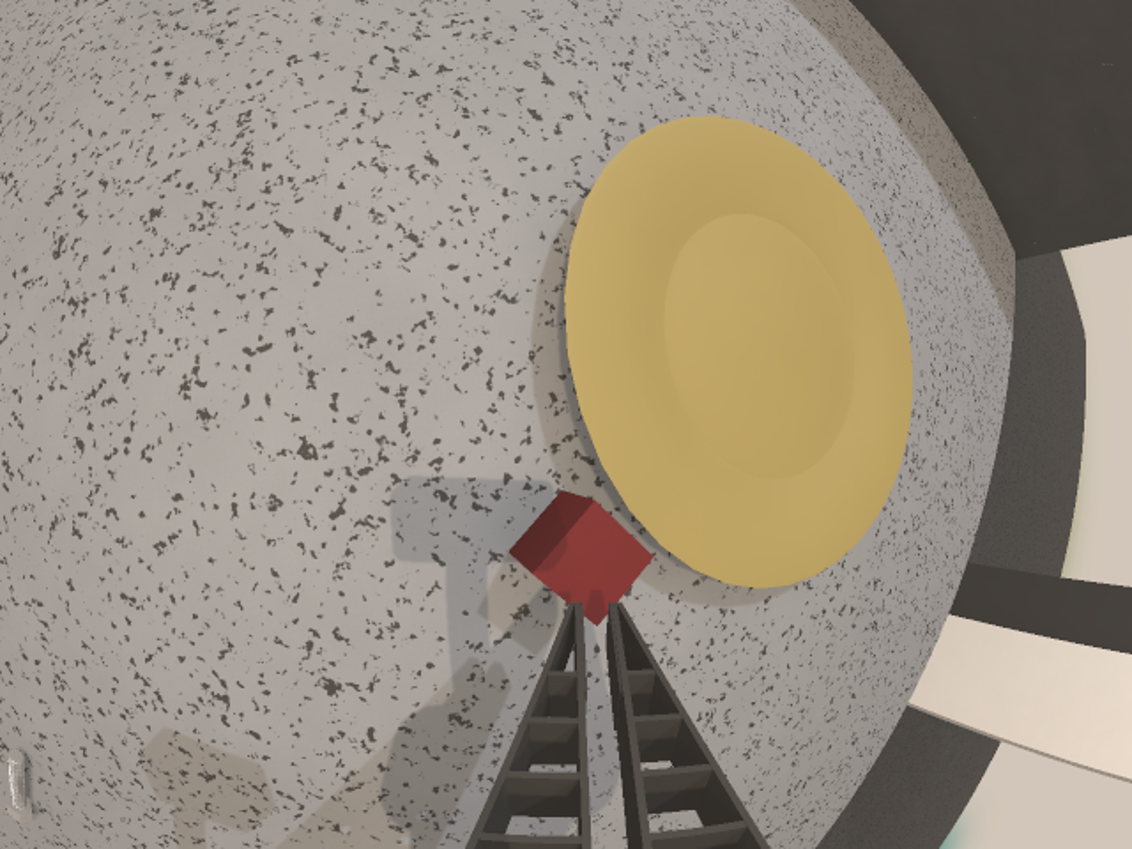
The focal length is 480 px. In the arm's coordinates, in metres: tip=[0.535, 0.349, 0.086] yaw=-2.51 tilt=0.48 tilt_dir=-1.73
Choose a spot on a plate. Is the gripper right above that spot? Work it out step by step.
Plate: at (738, 351)
Going straight down, the gripper lands at: (569, 602)
Offset right in the picture ~ 0.095 m
Offset up in the picture ~ 0.096 m
Picture right, in the arm's axes = (cos(yaw), sin(yaw)) = (cos(-2.51), sin(-2.51)) = (-0.807, -0.590)
Picture up, in the arm's axes = (-sin(yaw), cos(yaw)) = (0.590, -0.807)
Move = offset right * picture right + offset up * picture up = 0.095 * (-0.807, -0.590) + 0.096 * (0.590, -0.807) = (-0.020, -0.134) m
Target = tip + move = (0.535, 0.349) + (-0.020, -0.134) = (0.515, 0.215) m
Distance to move = sqrt((-0.020)**2 + (-0.134)**2) = 0.135 m
Lined up (within 0.02 m)? 0.135 >= 0.02, so no
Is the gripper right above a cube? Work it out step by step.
Cube: at (581, 554)
Going straight down, the gripper lands at: (569, 602)
Offset right in the picture ~ 0.005 m
Offset up in the picture ~ 0.016 m
Picture right, in the arm's axes = (cos(yaw), sin(yaw)) = (cos(-2.51), sin(-2.51)) = (-0.807, -0.590)
Picture up, in the arm's axes = (-sin(yaw), cos(yaw)) = (0.590, -0.807)
Move = offset right * picture right + offset up * picture up = 0.005 * (-0.807, -0.590) + 0.016 * (0.590, -0.807) = (0.005, -0.016) m
Target = tip + move = (0.535, 0.349) + (0.005, -0.016) = (0.540, 0.333) m
Distance to move = sqrt(0.005**2 + (-0.016)**2) = 0.017 m
Lined up (within 0.02 m)? 0.017 < 0.02, so yes
